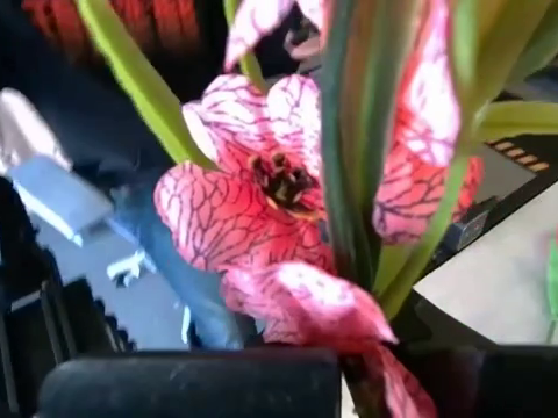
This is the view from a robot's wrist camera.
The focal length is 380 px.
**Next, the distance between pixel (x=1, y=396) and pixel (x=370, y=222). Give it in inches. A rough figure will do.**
It's about 16 inches.

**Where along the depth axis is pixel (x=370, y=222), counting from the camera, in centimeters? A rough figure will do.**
9 centimeters or so.

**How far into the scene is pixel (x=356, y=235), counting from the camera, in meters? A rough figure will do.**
Pixel (x=356, y=235) sits about 0.09 meters away.

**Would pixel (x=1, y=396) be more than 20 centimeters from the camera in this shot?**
yes

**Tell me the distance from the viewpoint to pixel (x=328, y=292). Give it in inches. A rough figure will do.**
It's roughly 3 inches from the lens.

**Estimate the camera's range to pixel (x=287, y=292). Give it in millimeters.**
The depth is 77 millimeters.

